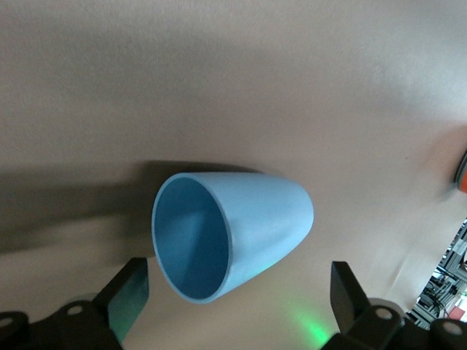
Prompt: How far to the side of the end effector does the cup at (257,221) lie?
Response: Estimate: 9 mm right.

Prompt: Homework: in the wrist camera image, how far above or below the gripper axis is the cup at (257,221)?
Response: 23 mm up.

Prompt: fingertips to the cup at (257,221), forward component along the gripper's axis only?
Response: 26 mm.

